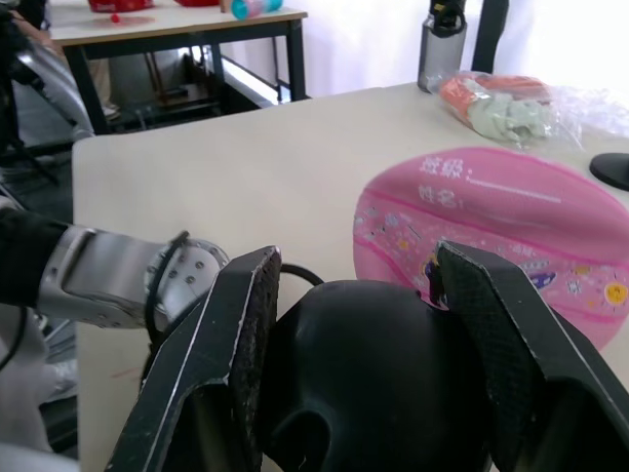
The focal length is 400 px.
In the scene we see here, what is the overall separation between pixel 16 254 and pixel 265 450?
0.817 ft

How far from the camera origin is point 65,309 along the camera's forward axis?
0.837 feet

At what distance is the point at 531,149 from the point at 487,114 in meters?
0.082

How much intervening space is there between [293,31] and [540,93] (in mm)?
1032

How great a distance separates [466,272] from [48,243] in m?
0.262

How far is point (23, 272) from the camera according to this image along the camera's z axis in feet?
0.804

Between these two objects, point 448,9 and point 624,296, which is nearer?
point 624,296

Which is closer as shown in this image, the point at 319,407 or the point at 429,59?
the point at 319,407

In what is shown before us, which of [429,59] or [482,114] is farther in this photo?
[429,59]

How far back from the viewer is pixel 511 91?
646mm

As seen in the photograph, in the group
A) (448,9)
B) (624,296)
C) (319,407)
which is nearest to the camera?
(319,407)

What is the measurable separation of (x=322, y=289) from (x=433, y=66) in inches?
31.59

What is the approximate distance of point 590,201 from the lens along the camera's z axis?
23.1 centimetres

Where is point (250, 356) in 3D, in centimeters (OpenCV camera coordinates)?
(-1.1, 2.0, 6.8)

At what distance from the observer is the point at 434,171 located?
0.282 metres

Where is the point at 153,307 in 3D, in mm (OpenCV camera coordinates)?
(-99, 44, 249)

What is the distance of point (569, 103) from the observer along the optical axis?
22.22 inches

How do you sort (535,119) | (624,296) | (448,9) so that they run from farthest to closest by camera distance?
(448,9), (535,119), (624,296)

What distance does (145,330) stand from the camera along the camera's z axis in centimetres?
35.0

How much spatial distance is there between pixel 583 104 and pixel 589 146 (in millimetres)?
68

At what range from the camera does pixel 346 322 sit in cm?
7.4

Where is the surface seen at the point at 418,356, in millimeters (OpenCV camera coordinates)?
(18, 21, 69)

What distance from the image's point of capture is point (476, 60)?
0.936 m
